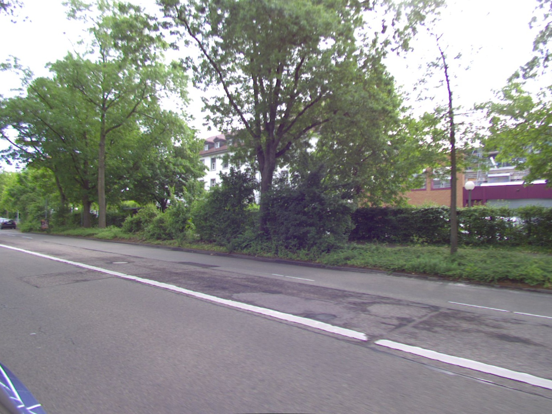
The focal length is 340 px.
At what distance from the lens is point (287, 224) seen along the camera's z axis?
13.7 meters

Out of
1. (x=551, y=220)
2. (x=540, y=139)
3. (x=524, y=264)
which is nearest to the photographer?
(x=524, y=264)

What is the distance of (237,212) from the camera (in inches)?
643

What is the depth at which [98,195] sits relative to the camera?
100 feet

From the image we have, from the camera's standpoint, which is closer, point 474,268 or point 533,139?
point 474,268

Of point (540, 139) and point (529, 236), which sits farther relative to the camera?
point (529, 236)

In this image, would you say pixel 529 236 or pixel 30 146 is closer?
pixel 529 236

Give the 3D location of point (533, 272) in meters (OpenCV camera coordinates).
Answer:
(6.05, 1.49, 8.06)

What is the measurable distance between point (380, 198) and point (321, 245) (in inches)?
435

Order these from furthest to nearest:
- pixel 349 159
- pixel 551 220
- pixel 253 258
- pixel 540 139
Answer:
pixel 349 159 → pixel 551 220 → pixel 540 139 → pixel 253 258

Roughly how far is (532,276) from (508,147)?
42.6 feet

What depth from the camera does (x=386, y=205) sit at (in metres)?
20.6

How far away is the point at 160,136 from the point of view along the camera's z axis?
2927 cm

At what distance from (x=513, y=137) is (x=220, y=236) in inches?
477

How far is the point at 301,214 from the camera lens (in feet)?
43.2

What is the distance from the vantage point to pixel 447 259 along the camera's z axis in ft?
31.5

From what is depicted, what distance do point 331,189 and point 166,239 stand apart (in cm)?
1159

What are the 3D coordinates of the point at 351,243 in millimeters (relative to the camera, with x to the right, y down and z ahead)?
(2816, 1333, 12787)

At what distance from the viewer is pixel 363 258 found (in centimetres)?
1137

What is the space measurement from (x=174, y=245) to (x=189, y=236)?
2.20 meters

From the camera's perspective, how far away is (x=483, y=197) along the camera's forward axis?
29.3 metres

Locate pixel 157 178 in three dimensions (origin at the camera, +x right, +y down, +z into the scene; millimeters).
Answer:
(-12374, -2875, 36004)

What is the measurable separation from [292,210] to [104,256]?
275 inches
